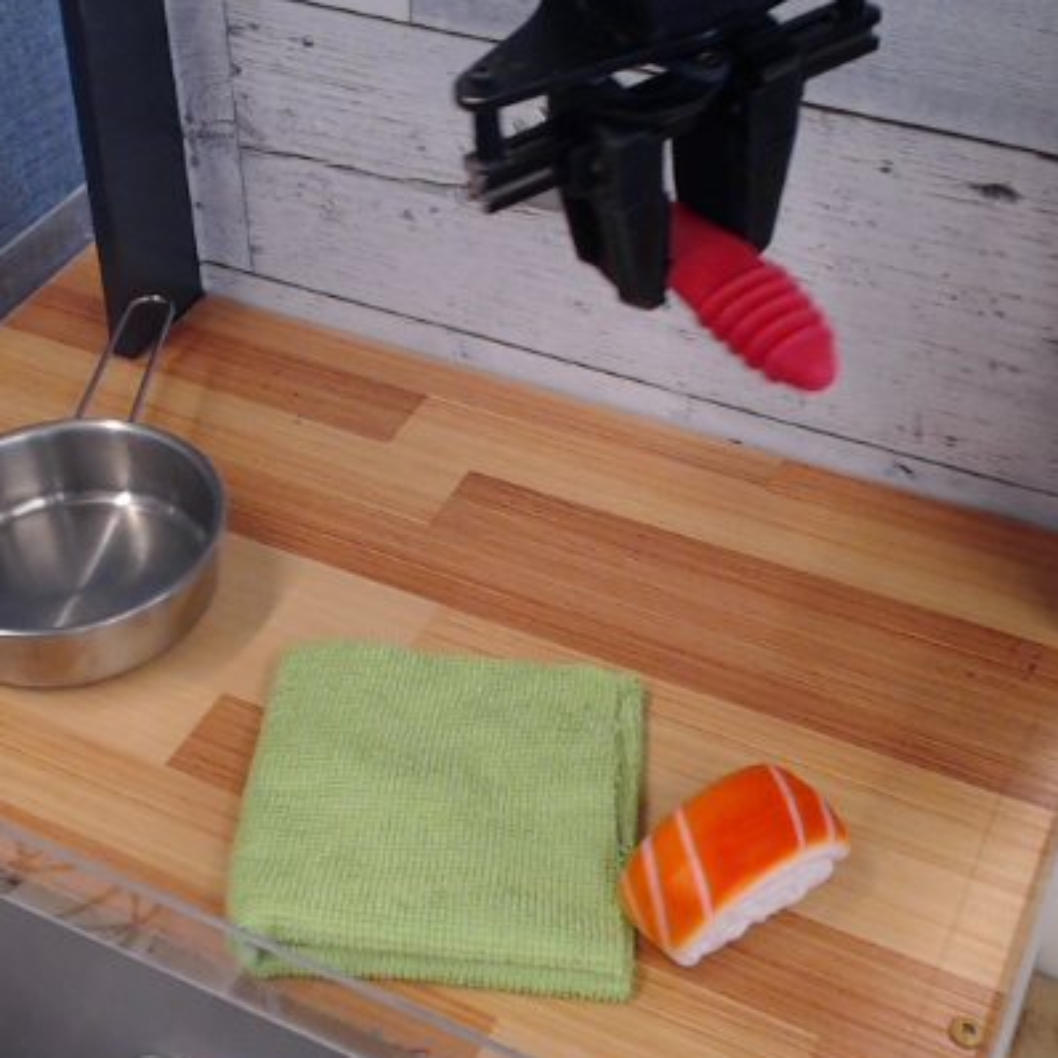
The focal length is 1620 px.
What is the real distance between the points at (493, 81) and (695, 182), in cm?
7.8
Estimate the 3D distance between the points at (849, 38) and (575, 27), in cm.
6.8
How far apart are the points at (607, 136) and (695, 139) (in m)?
0.05
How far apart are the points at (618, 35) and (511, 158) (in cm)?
3.3
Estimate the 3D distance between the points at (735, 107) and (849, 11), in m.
0.04
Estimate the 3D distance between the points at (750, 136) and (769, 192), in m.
0.02
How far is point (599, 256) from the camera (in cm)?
38.7
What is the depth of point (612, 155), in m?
0.34
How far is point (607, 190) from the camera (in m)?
0.35
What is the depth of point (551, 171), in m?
0.35
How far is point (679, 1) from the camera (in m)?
0.33
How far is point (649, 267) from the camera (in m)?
0.37
